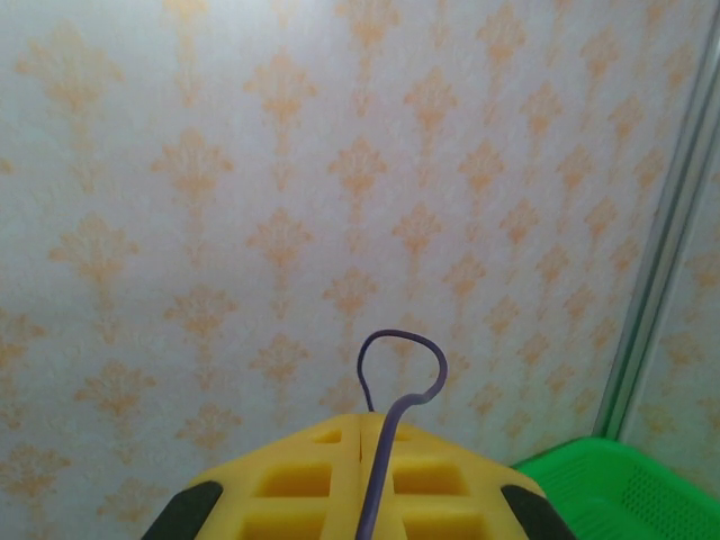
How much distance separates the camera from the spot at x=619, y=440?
About 728 mm.
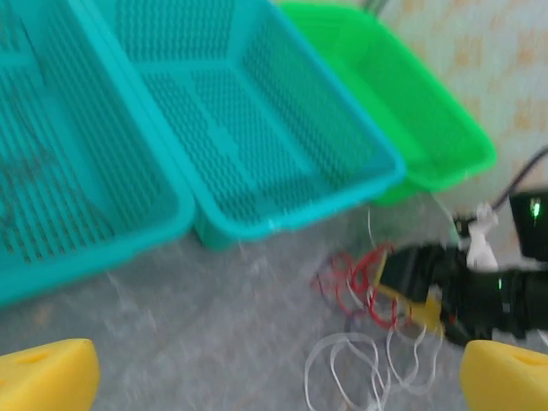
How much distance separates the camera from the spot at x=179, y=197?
About 295 mm.
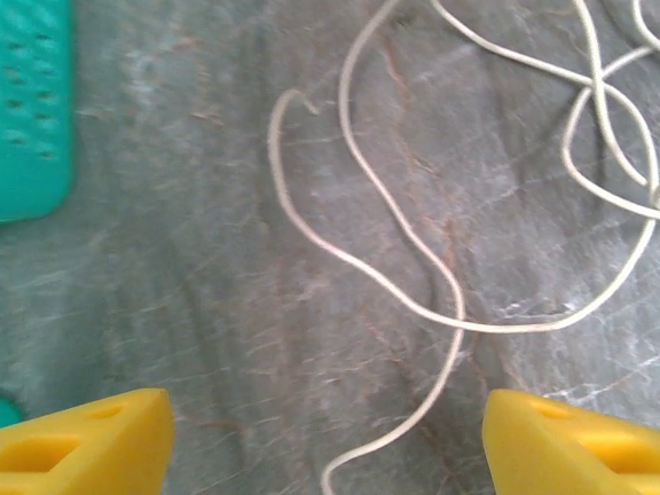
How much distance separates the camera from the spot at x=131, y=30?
About 177 mm.
